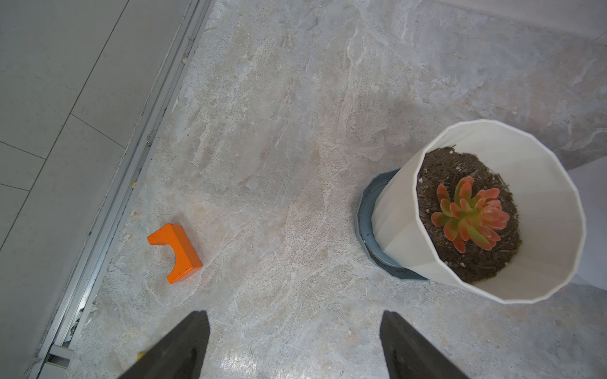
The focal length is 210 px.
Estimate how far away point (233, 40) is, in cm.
34.5
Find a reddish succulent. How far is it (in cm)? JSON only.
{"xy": [471, 217], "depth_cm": 19.0}
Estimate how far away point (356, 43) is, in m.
0.350
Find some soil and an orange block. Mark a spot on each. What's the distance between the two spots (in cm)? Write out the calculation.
Soil: pixel (447, 166), depth ≈ 21.7 cm
Orange block: pixel (171, 236), depth ≈ 25.1 cm
Offset across the image ≈ 31.1 cm
Depth offset = 25.1 − 21.7 = 3.4 cm
Straight-line distance = √(offset across the image² + depth offset²) = √(31.1² + 3.4²) = 31.3 cm
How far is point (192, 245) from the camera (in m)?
0.273
